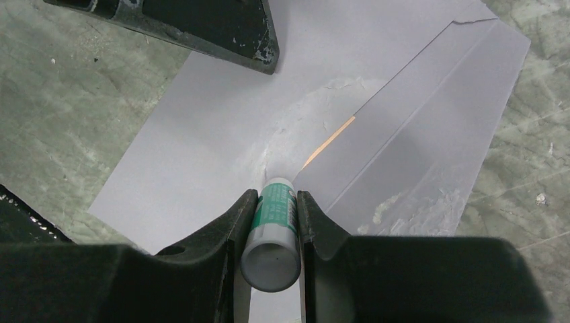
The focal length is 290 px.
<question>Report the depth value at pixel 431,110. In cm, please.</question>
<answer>15.5</answer>
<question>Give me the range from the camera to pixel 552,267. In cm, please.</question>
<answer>17.8</answer>
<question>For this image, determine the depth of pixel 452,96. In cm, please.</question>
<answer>15.3</answer>
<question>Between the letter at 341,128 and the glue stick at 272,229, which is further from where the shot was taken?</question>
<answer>letter</answer>
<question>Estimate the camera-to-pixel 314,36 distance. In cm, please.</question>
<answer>14.5</answer>
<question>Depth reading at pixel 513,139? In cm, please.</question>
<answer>15.8</answer>
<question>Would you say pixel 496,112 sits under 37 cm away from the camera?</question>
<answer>yep</answer>
